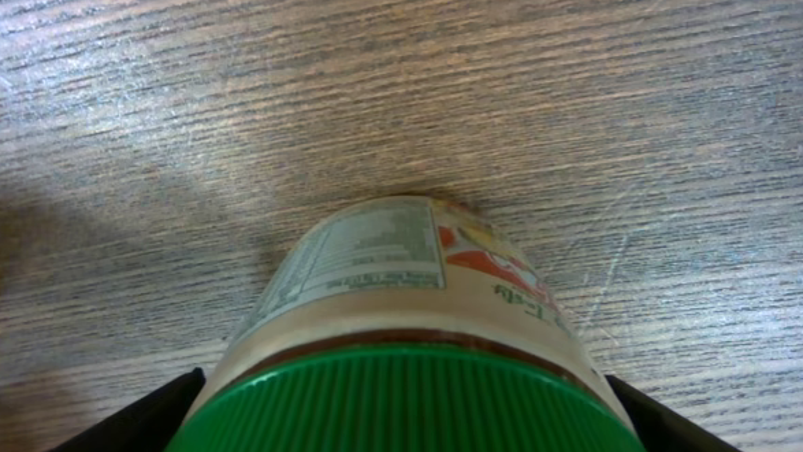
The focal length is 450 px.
Sorting by position in the frame with the lowest in the image listed first, which of the green-lidded jar at pixel (405, 371) or the label at pixel (371, 249) comes first?
[a] the green-lidded jar
[b] the label
Answer: a
Switching sharp focus from the green-lidded jar at pixel (405, 371) to the label at pixel (371, 249), should the focus distance move nearer or farther?
[a] nearer
[b] farther
Answer: b
